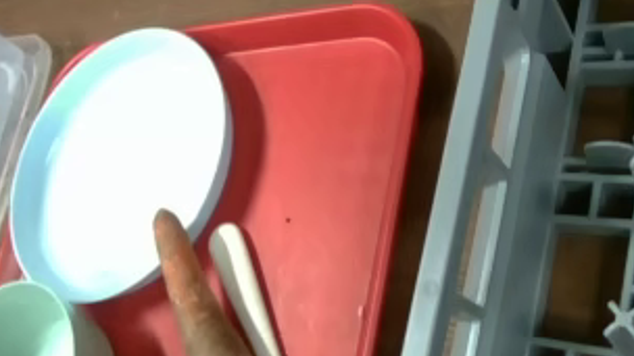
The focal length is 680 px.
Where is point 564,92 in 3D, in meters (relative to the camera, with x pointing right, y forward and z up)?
(0.106, 0.289, 0.036)

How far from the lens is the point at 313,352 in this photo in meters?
0.330

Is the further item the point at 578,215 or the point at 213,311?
the point at 213,311

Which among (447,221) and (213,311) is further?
(213,311)

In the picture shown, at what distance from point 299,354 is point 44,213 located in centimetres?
22.5

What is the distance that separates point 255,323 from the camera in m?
0.345

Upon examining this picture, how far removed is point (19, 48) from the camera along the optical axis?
545 mm

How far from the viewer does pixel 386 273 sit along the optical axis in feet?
1.039

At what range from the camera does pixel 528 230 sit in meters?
0.261

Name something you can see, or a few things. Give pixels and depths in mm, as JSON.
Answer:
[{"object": "stick", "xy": [207, 340], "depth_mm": 325}]

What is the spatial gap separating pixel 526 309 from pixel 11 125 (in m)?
0.424

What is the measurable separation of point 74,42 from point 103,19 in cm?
3.2

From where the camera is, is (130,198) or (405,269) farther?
(130,198)

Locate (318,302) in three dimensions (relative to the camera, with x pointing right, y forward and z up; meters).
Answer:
(0.001, 0.339, -0.064)

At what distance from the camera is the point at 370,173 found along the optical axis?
0.351m

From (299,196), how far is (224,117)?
6.9cm

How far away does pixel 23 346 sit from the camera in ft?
1.344

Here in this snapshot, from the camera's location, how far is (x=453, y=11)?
0.366 metres
